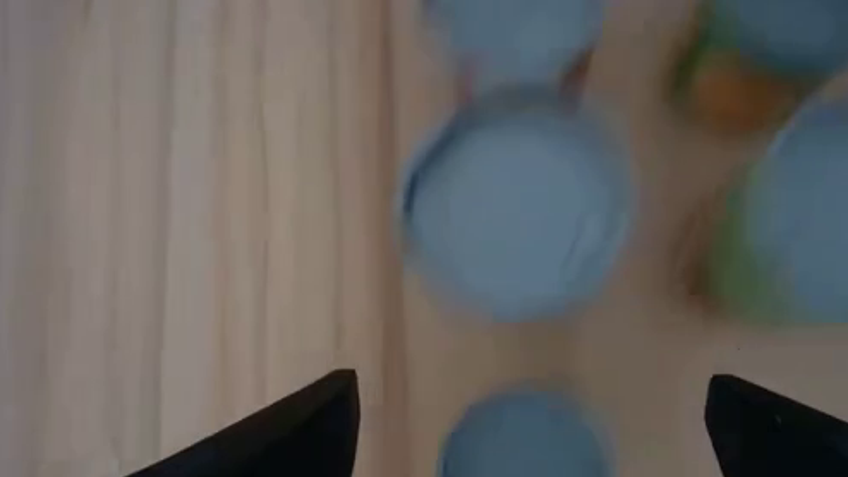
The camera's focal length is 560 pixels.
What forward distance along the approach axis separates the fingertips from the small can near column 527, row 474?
6.7 centimetres
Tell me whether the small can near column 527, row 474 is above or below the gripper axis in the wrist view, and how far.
down: 6.7 centimetres
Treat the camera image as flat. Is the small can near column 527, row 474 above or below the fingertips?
below
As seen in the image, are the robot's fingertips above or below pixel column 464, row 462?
above
